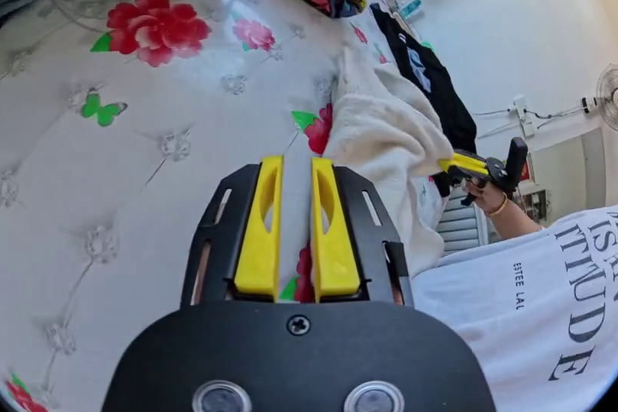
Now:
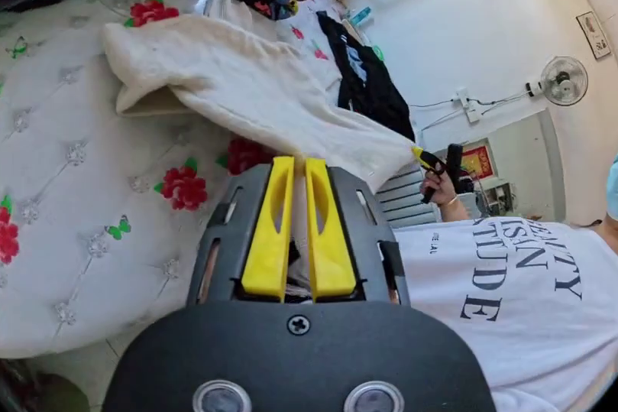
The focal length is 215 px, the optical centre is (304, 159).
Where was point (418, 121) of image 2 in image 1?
hidden
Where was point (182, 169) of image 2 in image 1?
hidden
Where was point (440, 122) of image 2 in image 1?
[494, 133]
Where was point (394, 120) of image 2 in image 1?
[459, 140]
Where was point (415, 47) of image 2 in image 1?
[471, 47]
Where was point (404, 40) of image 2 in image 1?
[458, 39]
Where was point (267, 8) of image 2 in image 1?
[326, 3]
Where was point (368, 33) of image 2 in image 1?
[418, 28]
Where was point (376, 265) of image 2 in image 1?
on the gripper
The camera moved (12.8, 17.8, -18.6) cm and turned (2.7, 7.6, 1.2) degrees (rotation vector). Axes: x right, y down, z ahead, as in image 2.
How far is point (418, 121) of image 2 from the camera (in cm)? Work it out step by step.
Match in image 1: hidden, so can't triangulate
Estimated depth ≈ 192.9 cm
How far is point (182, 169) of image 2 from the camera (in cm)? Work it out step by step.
Match in image 1: hidden, so can't triangulate
Estimated depth ≈ 36.6 cm
